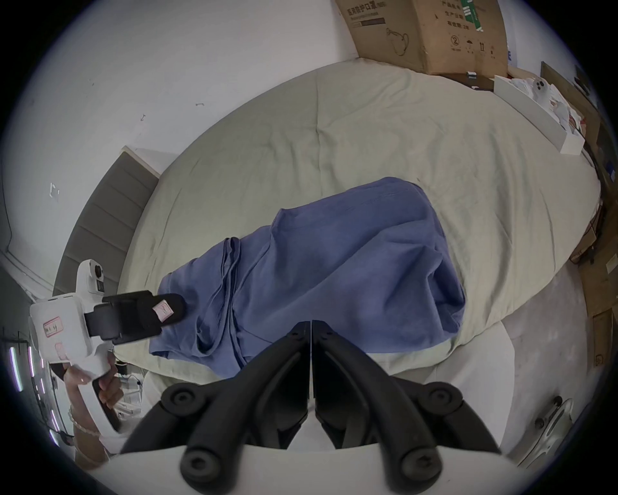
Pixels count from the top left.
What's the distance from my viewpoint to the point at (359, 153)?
Approximately 246 mm
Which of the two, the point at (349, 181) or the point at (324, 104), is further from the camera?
The point at (324, 104)
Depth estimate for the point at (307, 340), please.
Approximately 84 mm
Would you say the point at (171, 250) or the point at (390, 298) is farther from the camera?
The point at (171, 250)
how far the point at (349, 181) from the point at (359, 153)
Approximately 61 mm
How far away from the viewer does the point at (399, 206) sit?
Approximately 149 mm
